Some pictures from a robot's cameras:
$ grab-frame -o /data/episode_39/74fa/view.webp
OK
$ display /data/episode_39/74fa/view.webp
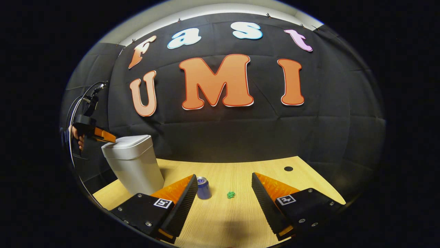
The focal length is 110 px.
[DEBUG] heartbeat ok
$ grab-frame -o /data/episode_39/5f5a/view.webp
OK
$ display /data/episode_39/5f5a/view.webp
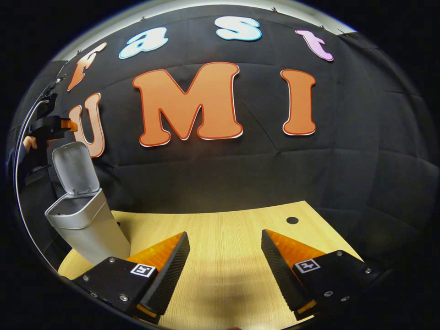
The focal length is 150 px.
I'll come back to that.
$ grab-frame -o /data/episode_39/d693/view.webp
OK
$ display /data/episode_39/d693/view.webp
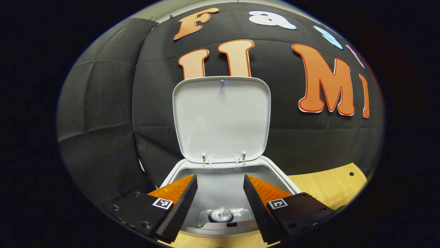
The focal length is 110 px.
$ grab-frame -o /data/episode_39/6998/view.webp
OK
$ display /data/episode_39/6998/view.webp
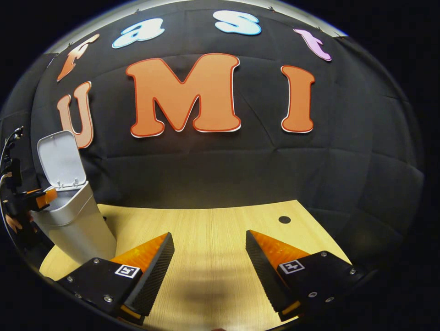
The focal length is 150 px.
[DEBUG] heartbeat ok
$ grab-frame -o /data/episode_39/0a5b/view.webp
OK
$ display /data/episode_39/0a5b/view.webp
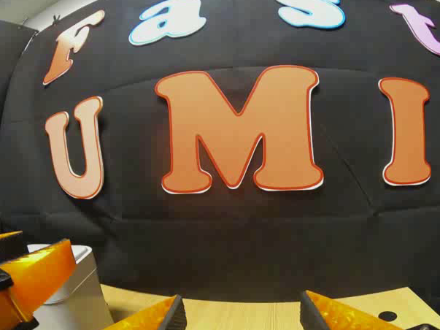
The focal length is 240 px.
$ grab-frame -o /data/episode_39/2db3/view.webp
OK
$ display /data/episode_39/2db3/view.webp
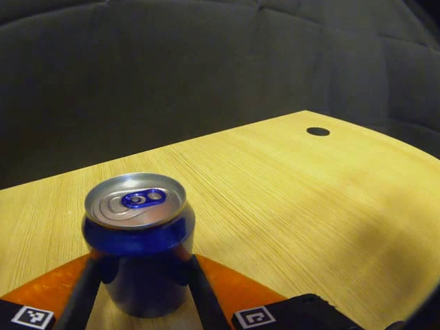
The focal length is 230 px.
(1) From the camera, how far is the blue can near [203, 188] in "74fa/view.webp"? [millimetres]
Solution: Depth: 355 millimetres.
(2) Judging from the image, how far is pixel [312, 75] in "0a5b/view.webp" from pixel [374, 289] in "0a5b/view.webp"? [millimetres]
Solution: 688 millimetres or so.
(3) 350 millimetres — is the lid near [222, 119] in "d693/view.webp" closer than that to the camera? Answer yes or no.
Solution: yes
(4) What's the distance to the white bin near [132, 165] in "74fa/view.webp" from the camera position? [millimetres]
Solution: That's 299 millimetres.
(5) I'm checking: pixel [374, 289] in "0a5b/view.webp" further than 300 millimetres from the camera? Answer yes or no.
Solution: yes
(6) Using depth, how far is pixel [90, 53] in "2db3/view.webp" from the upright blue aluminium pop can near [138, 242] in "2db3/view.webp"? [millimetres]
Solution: roughly 340 millimetres
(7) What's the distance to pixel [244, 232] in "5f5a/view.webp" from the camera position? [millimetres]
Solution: 530 millimetres, roughly.
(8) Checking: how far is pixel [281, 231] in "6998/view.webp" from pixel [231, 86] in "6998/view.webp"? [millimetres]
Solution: It's about 623 millimetres.
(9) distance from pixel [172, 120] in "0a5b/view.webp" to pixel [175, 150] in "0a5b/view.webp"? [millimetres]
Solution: Straight line: 82 millimetres.
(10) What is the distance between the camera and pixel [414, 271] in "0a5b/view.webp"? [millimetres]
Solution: 452 millimetres, roughly.
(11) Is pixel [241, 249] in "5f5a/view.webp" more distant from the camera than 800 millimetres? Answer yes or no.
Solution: no
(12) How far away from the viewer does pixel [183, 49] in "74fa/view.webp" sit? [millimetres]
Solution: I'd say 479 millimetres.
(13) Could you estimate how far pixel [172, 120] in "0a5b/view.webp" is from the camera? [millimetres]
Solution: That's 536 millimetres.
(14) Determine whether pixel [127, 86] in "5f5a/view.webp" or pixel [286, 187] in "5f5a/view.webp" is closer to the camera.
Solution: Pixel [127, 86] in "5f5a/view.webp" is the nearer one.
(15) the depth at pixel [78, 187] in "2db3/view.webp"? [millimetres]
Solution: I'd estimate 333 millimetres.
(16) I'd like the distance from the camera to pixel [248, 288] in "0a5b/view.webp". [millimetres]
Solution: It's about 555 millimetres away.
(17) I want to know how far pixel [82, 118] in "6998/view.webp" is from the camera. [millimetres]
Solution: Close to 368 millimetres.
